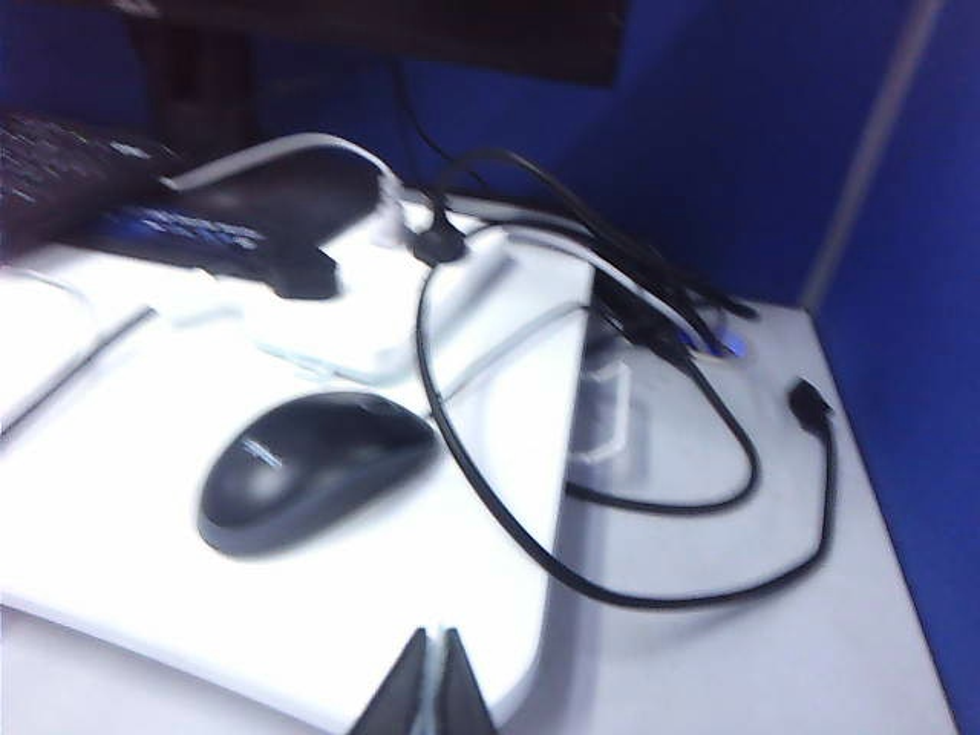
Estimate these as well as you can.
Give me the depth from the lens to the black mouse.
28.3 centimetres
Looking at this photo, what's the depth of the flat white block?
39.1 centimetres
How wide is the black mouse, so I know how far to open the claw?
5.6 centimetres
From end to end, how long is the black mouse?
9.9 centimetres
